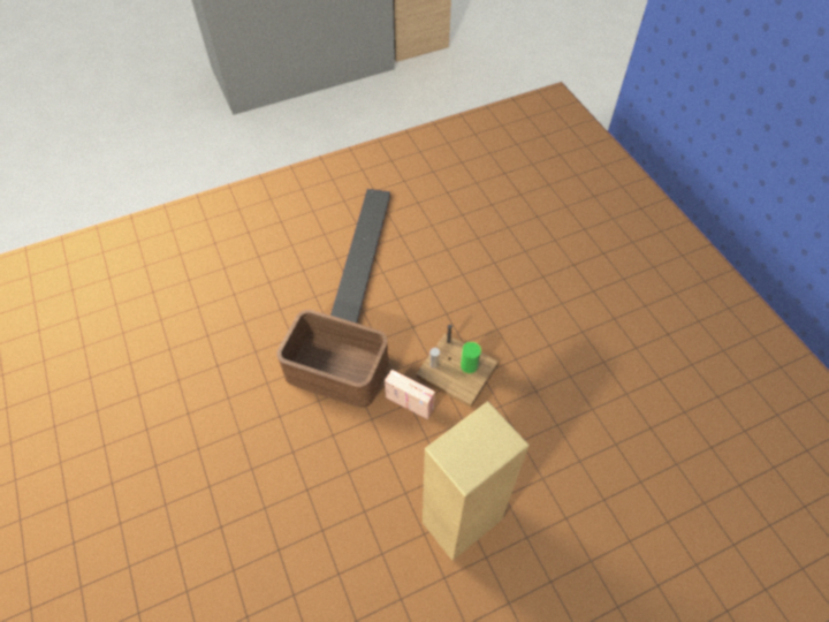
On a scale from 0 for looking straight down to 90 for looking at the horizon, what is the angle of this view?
~34°
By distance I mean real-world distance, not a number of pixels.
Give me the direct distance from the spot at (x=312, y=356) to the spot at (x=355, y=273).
~0.121 m
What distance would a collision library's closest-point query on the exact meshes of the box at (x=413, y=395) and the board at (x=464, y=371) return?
~0.021 m
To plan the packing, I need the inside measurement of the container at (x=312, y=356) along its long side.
~0.096 m
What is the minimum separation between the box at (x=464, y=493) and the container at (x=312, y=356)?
~0.132 m
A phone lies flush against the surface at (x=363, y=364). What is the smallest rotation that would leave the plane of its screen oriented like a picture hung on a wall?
~90°
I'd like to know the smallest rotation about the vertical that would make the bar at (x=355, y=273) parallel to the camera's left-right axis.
~80°
